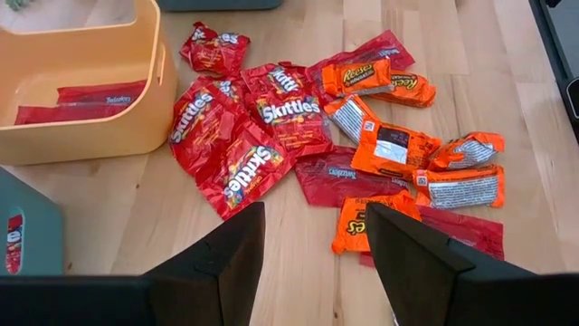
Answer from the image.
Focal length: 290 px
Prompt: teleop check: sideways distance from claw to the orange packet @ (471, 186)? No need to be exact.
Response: 14 cm to the right

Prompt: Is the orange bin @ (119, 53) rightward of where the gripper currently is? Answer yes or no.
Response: No

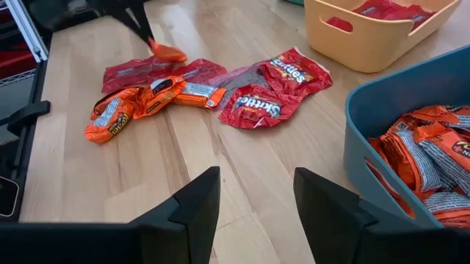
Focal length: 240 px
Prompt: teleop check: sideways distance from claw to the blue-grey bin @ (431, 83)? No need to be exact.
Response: 17 cm to the right

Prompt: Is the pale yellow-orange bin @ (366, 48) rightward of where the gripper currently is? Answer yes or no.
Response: Yes

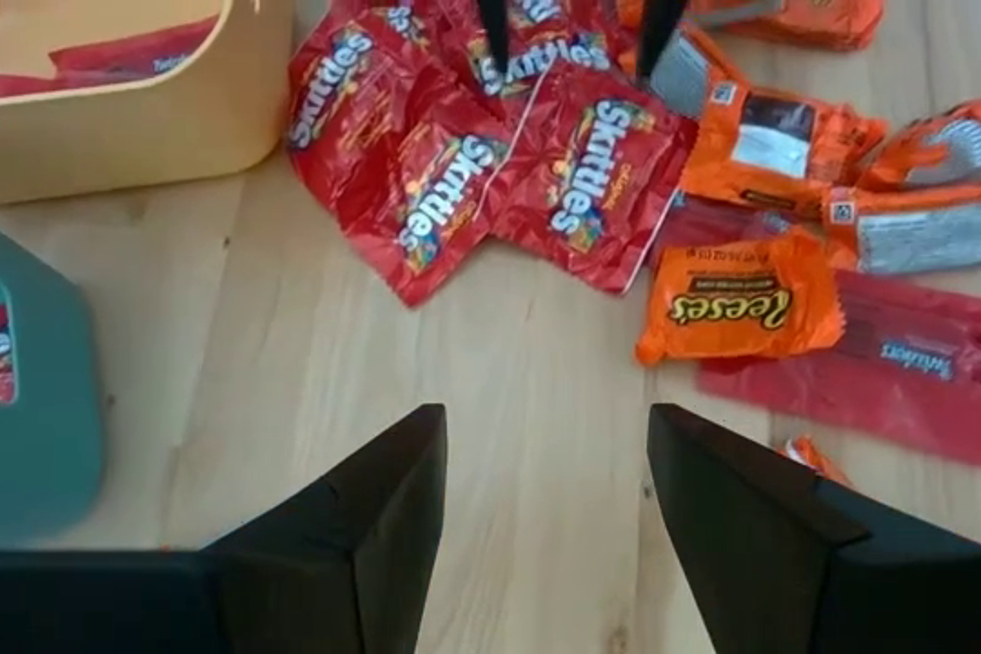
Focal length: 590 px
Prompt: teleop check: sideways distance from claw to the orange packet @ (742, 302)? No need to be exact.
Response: 8 cm to the right

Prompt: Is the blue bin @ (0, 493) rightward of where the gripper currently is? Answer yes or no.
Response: No

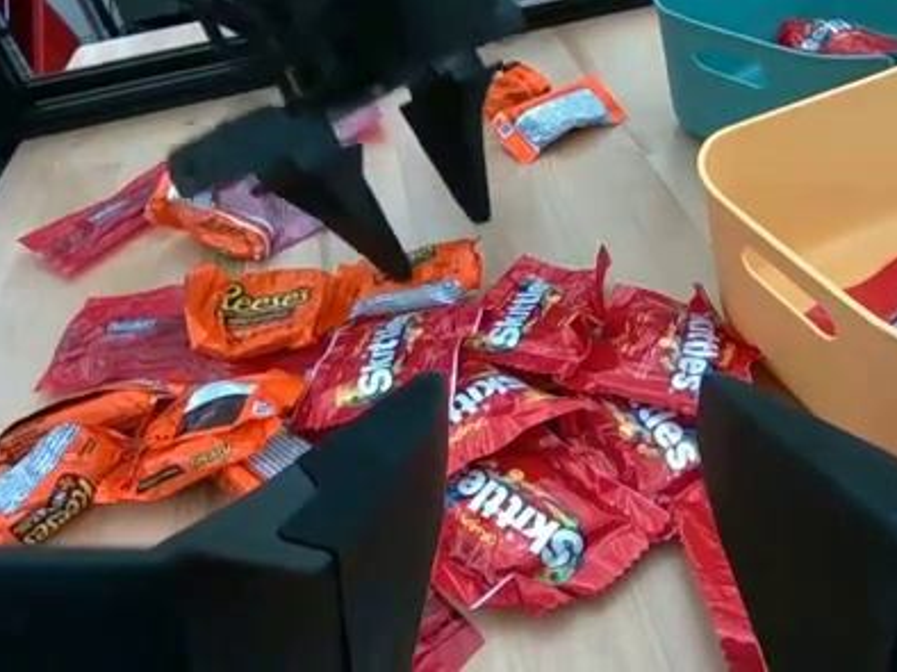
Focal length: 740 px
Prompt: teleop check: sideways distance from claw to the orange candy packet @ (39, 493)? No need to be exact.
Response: 19 cm to the left

